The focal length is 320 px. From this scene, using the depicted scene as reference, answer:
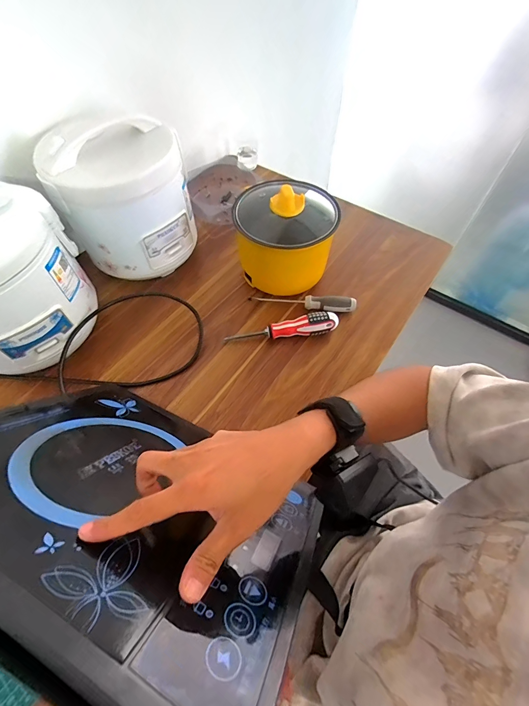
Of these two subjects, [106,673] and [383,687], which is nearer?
[106,673]

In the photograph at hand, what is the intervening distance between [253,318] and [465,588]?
42.8 cm

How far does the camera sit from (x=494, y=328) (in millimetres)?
1487

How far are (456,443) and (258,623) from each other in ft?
0.800

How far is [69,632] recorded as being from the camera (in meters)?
0.181

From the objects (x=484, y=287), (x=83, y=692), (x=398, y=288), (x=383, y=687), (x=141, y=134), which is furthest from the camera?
(x=484, y=287)

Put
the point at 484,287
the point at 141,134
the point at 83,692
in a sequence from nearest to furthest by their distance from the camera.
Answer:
the point at 83,692
the point at 141,134
the point at 484,287

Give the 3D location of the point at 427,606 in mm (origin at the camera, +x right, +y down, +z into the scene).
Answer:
(143, 222, 280)

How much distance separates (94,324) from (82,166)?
0.232 m

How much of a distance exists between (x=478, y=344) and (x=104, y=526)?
167.3 cm

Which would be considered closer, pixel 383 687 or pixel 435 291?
pixel 383 687

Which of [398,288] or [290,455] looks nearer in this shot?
[290,455]

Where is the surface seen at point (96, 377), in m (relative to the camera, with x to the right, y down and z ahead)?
(-0.263, 0.038, 0.500)

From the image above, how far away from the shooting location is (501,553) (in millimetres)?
239

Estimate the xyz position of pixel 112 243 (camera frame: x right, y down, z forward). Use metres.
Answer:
(-0.245, -0.177, 0.516)

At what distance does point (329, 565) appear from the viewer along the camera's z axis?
0.476 m

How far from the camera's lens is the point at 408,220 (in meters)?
2.091

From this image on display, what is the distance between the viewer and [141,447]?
0.361m

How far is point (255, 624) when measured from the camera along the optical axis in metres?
0.218

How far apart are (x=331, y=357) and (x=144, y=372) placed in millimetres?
298

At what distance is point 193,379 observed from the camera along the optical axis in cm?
50.4

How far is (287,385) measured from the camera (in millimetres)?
489

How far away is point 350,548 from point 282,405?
9.44 inches
